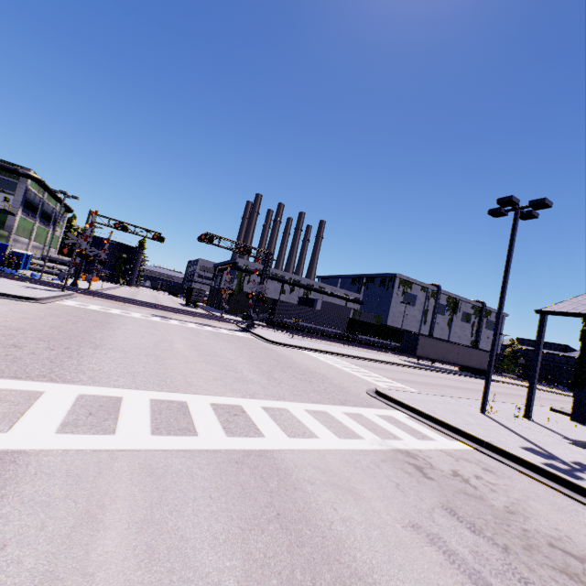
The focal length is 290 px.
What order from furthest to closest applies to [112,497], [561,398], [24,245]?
1. [24,245]
2. [561,398]
3. [112,497]

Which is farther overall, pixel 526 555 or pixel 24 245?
pixel 24 245

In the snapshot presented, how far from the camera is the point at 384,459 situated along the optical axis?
21.3 ft

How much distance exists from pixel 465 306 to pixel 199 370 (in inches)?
2997

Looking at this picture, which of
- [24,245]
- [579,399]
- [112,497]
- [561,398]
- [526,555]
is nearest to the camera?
[112,497]

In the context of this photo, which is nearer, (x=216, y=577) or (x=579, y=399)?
(x=216, y=577)

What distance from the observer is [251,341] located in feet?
74.9

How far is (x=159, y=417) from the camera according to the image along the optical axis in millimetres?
6027

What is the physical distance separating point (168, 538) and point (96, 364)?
6.84 metres

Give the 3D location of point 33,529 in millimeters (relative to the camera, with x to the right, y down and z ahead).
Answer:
(-2573, 2346, 2904)

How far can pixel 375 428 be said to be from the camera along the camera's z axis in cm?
844

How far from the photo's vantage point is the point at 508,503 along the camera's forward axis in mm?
5766

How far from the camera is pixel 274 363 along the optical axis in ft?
49.7

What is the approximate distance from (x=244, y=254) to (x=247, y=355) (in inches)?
740

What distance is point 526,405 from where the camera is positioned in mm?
14570

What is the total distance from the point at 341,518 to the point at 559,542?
3859 mm

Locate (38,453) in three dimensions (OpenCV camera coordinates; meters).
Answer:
(-3.51, 2.22, 4.05)

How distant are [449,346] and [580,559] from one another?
37867mm

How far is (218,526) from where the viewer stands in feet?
11.4

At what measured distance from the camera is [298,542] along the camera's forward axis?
11.6 feet

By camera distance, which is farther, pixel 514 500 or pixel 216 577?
pixel 514 500

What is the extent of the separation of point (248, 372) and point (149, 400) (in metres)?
5.45

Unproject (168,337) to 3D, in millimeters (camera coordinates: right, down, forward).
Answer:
(-6742, 2395, 15805)
